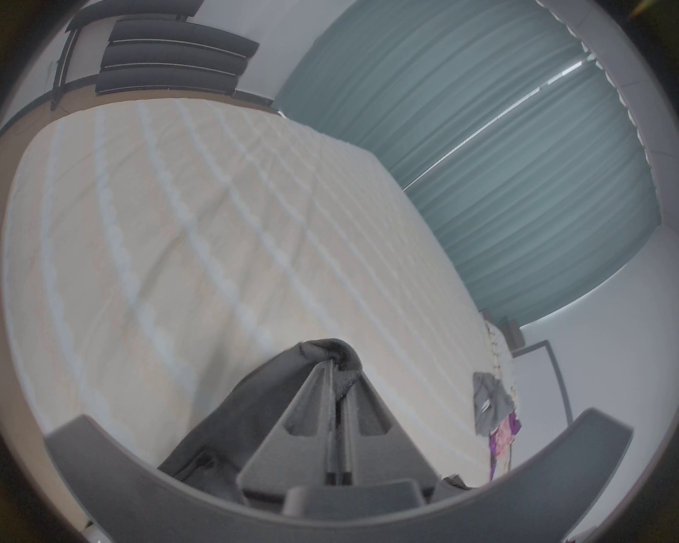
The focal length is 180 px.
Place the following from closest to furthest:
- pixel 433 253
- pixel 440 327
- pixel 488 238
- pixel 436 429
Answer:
pixel 436 429 < pixel 440 327 < pixel 433 253 < pixel 488 238

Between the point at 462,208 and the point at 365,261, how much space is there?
4.416 ft

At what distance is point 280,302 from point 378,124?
1.67 m

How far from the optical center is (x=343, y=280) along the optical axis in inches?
11.23

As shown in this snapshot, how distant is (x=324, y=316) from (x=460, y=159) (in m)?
1.55

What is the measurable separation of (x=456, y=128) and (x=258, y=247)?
5.348 feet

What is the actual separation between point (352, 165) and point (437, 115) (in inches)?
44.63

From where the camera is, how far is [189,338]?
4.76 inches

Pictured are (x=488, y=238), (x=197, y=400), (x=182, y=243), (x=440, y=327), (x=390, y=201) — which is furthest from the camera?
(x=488, y=238)

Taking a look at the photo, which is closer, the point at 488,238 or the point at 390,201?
the point at 390,201

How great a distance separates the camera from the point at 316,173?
0.40 meters

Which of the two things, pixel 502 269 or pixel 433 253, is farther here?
pixel 502 269

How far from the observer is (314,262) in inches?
10.26

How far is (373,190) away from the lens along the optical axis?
0.64 metres

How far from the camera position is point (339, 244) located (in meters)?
0.32

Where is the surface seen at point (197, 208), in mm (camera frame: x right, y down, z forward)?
(-159, -72, 171)

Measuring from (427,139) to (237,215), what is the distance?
1549 mm

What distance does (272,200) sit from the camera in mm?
261

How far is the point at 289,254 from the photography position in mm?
236

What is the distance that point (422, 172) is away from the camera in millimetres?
1251

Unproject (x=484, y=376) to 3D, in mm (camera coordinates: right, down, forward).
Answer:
(534, 382, 499)

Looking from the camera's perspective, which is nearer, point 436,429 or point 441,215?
point 436,429

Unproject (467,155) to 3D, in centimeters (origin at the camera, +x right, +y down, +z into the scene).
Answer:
(96.7, -86.7, 104.3)
